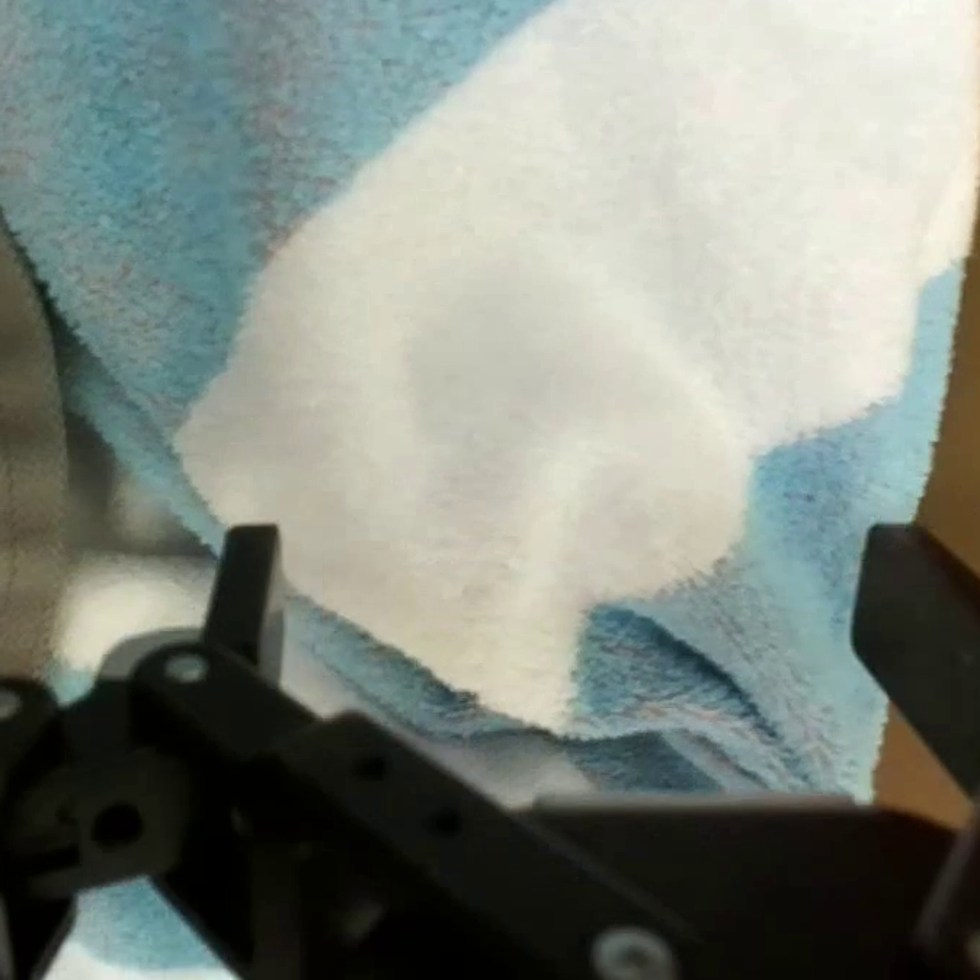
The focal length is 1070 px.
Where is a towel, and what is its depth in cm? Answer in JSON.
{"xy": [489, 207], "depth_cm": 19.0}
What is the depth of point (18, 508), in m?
0.217
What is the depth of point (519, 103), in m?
0.188
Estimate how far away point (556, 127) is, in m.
0.190
